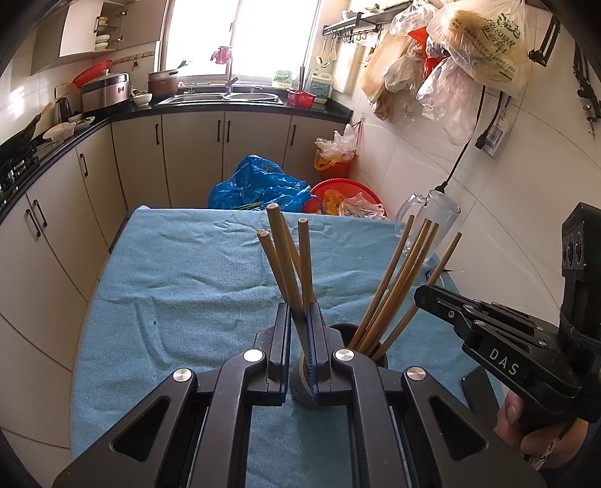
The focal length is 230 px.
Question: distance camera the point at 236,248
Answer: 39.1 centimeters

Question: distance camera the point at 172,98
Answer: 108.6 centimeters

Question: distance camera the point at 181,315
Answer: 28.0 centimeters

